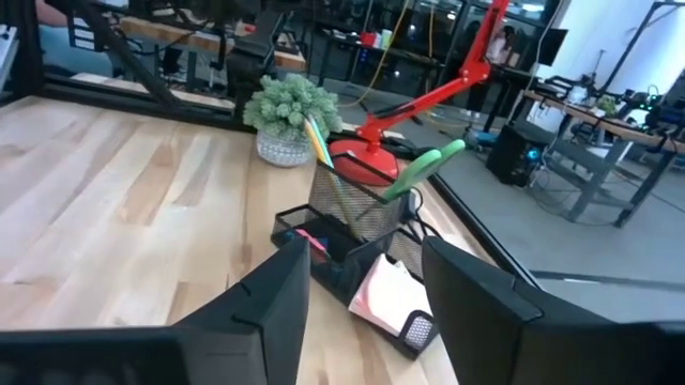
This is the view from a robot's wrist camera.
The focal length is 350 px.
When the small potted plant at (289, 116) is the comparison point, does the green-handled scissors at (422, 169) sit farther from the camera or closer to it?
closer

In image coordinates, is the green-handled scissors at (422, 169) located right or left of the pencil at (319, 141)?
right

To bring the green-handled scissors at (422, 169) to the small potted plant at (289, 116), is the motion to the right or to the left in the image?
left

